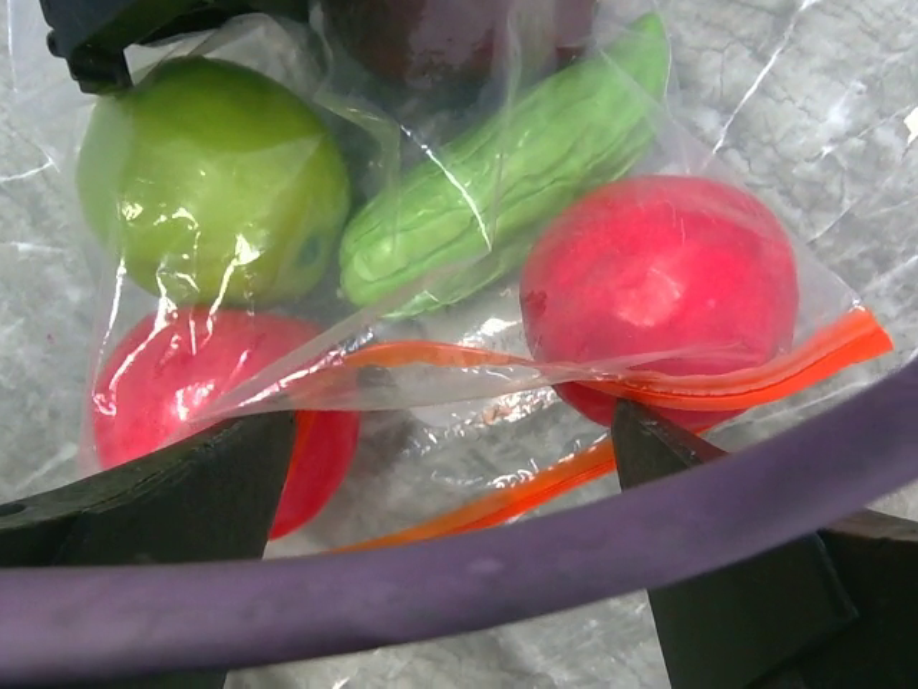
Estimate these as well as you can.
To put the green fruit seen at (215, 187) where the red fruit seen at (636, 257) is, should it go right or left in the photo? Right
Suppose the gripper extends 29 mm forward. Do the fingertips end up beyond the point level with the green fruit seen at (215, 187)? No
